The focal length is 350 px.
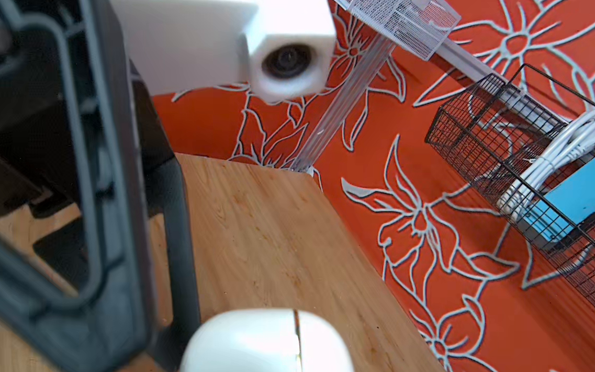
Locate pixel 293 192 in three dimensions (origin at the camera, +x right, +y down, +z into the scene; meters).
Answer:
(-0.013, 0.015, 0.803)

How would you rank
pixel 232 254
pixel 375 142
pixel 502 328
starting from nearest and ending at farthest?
pixel 232 254, pixel 502 328, pixel 375 142

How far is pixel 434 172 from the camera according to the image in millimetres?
732

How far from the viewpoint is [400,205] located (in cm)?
77.4

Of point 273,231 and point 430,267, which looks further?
point 430,267

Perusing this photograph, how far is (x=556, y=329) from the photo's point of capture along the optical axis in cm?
58.1

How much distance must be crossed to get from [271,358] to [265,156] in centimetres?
81.7

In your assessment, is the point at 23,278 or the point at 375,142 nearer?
the point at 23,278

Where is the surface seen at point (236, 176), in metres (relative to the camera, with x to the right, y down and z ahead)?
(-0.128, -0.017, 0.718)

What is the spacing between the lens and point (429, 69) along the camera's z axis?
2.475ft

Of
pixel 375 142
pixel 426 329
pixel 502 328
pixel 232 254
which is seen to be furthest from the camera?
pixel 375 142

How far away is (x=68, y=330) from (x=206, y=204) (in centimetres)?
55.4

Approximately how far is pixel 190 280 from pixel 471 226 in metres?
0.651

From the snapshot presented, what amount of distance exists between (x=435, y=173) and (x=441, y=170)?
0.014m

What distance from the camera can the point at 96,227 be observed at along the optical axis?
0.211 ft

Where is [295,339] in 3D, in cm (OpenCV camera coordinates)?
(-0.1, 3.5, 8.3)

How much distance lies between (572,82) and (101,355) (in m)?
0.722

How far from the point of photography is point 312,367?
0.080 metres

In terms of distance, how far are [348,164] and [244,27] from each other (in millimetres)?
763

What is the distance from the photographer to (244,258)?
0.560m

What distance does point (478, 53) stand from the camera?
69.0 centimetres

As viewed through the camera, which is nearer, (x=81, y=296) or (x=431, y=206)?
(x=81, y=296)

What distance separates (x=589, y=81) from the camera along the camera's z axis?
57.6cm
